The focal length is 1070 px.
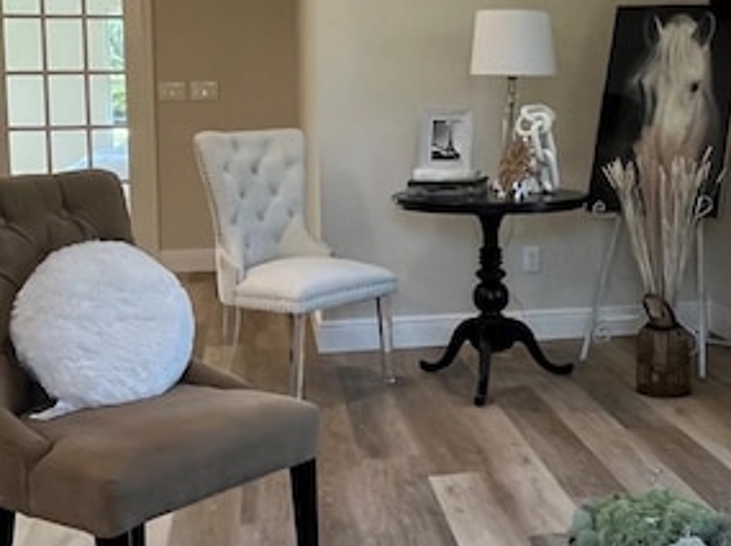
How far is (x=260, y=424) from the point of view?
2.33 m

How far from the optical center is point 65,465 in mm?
2135

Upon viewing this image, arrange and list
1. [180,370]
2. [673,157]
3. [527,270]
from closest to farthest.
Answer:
1. [180,370]
2. [673,157]
3. [527,270]

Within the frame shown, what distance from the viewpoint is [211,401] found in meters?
2.42

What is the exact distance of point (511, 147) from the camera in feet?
13.8

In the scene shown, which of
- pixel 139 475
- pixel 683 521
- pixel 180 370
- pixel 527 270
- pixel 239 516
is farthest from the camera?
pixel 527 270

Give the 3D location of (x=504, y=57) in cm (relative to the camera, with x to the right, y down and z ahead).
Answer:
(54, -85, 414)

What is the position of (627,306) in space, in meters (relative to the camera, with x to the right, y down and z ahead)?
(1.22, 0.16, 4.91)

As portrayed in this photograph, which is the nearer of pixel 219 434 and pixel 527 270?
pixel 219 434

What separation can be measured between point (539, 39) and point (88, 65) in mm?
3772

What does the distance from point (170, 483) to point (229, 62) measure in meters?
5.01

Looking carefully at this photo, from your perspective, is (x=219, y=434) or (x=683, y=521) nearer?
(x=683, y=521)

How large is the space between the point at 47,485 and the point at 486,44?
8.61 feet

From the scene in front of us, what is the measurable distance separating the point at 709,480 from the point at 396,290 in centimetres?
176

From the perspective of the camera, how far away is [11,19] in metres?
6.90

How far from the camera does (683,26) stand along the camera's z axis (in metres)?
4.31

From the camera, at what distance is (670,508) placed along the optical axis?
1.50 m

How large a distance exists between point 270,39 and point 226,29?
0.27m

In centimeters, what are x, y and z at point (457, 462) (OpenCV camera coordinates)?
(29, 59, 338)

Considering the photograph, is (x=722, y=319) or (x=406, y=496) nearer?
(x=406, y=496)

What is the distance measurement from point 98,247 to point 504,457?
4.96 ft

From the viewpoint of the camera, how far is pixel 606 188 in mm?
4535

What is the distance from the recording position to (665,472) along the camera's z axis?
318 centimetres
